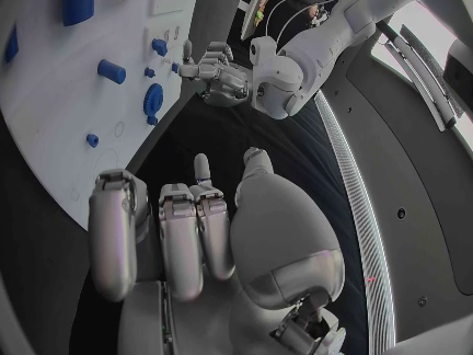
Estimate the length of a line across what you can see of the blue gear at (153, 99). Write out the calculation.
True span: about 7.1 cm
Edge pixels: (153, 84), (153, 125)
Span in pixels = 125 - 84 = 41 px
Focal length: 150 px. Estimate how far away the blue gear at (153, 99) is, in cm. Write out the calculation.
Distance from the camera = focal length * true span / span in pixels = 150 * 7.1 / 41 = 26.0 cm
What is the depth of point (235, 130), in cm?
100.8
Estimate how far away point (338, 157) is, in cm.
171.7
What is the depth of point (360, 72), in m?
1.629
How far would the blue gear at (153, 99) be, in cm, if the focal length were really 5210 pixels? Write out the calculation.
Distance from the camera = focal length * true span / span in pixels = 5210 * 7.1 / 41 = 902.2 cm
